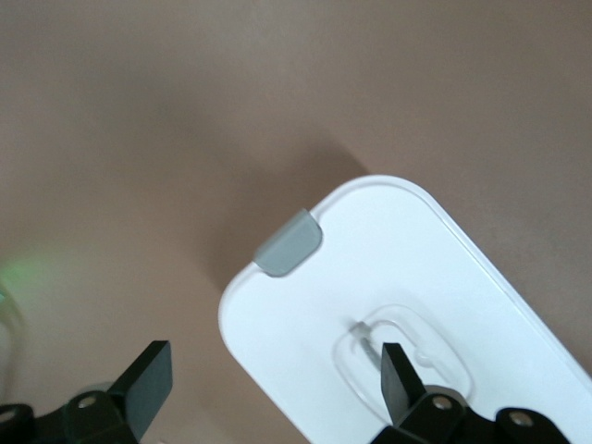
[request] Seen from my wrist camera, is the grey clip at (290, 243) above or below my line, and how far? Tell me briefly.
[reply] Just 3.4 centimeters up.
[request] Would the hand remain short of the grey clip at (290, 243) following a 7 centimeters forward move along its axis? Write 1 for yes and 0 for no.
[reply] 1
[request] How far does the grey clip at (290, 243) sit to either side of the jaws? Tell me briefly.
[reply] Looks like 0.3 centimeters right.
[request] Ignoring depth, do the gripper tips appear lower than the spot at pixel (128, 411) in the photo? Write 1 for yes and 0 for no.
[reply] 0.
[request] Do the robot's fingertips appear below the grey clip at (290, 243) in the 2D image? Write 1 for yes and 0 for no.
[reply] 1.
